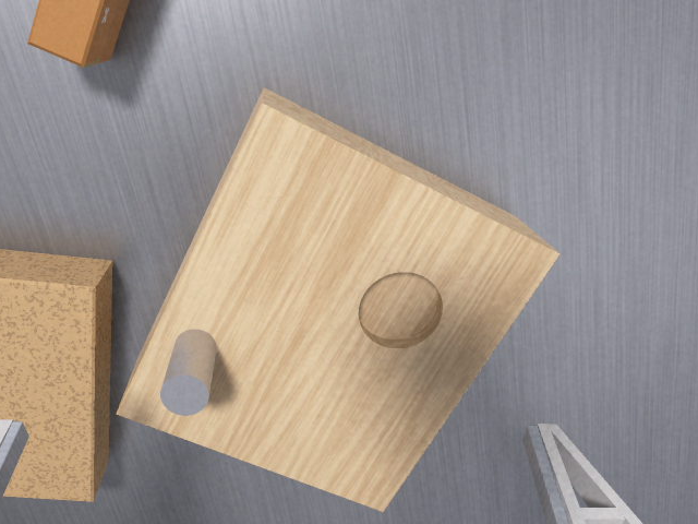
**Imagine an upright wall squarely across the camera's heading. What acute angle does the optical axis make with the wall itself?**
~23°

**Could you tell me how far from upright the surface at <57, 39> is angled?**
~90°

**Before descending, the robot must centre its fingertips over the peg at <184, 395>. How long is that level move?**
~2.7 cm

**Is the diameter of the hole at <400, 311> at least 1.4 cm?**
Yes

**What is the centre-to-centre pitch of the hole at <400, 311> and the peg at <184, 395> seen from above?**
~6.0 cm

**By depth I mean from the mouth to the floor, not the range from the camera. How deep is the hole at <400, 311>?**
~0.6 cm

